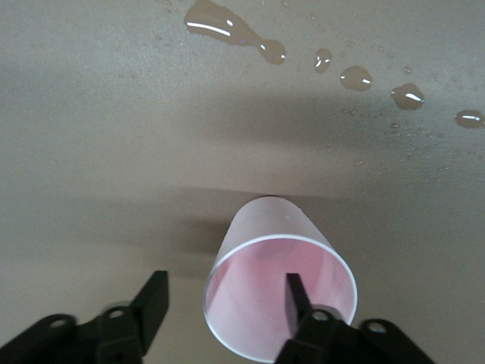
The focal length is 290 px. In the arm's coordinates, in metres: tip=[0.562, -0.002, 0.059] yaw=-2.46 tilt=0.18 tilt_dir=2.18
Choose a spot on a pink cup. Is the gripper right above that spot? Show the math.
Pink cup: at (241, 311)
Spot straight below the gripper: (229, 269)
Error right in the picture: about 0.008 m
Error up in the picture: about -0.017 m
Picture right, in the arm's axes = (cos(yaw), sin(yaw)) = (cos(-2.46), sin(-2.46)) = (-0.777, -0.630)
Picture up, in the arm's axes = (-sin(yaw), cos(yaw)) = (0.630, -0.777)
Move = error right * picture right + error up * picture up = 0.008 * (-0.777, -0.630) + (-0.017) * (0.630, -0.777) = (-0.017, 0.008) m
New position = tip + move = (0.562, -0.002) + (-0.017, 0.008) = (0.545, 0.006) m
Length of the move = sqrt((-0.017)^2 + 0.008^2) = 0.019 m
Lined up (within 0.02 m)? 0.019 < 0.02, so yes
